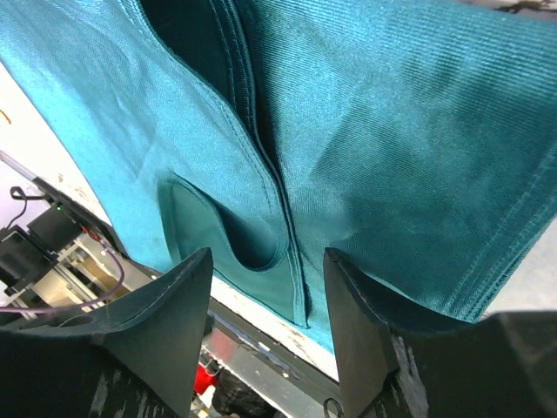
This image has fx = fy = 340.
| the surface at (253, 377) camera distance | 0.682 metres |
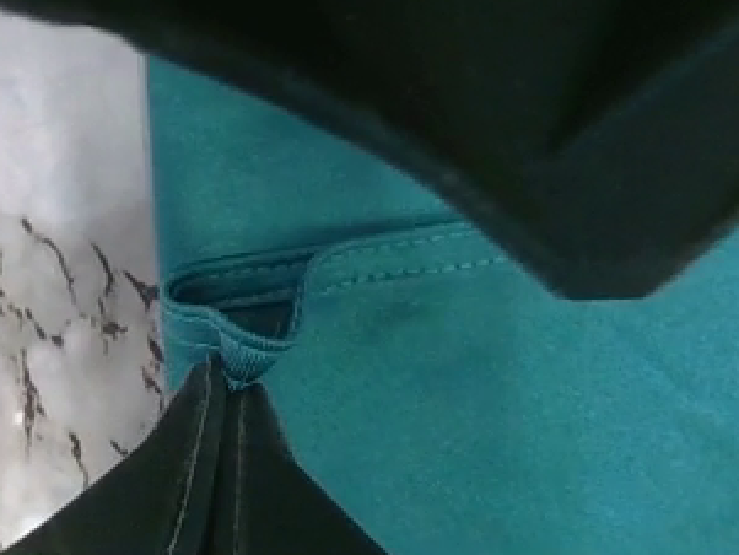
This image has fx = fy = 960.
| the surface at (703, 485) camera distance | 0.172 metres |
